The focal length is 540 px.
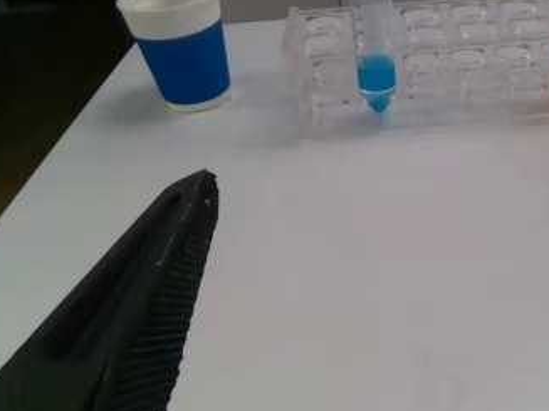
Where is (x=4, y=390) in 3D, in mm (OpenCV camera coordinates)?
(-34, 23, 75)

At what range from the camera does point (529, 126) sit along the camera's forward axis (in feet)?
1.25

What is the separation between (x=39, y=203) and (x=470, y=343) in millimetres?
314

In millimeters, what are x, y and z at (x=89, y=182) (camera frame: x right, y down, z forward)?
(-132, -17, 426)

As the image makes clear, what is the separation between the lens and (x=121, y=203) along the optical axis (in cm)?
39.9

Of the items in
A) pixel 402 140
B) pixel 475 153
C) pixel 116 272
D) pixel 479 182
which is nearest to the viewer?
pixel 116 272

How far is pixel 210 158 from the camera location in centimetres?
42.2

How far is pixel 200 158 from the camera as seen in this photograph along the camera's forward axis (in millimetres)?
425

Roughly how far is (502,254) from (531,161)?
0.09m

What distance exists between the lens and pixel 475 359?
9.69 inches

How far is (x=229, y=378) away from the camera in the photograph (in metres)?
0.27

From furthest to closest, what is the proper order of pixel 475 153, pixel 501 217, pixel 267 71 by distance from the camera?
pixel 267 71 → pixel 475 153 → pixel 501 217

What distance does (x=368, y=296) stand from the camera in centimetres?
29.0

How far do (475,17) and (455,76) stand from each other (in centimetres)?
4.7

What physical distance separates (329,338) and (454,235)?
10.0 centimetres

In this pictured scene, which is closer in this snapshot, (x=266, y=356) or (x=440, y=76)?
(x=266, y=356)

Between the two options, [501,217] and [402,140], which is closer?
[501,217]

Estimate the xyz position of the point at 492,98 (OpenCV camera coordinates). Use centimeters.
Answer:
(16.7, -8.3, 39.6)

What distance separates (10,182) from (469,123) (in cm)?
179.5

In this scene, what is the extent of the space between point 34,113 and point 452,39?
2151mm

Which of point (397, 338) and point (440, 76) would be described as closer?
point (397, 338)

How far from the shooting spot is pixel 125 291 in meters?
0.09

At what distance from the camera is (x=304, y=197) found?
36.7 cm
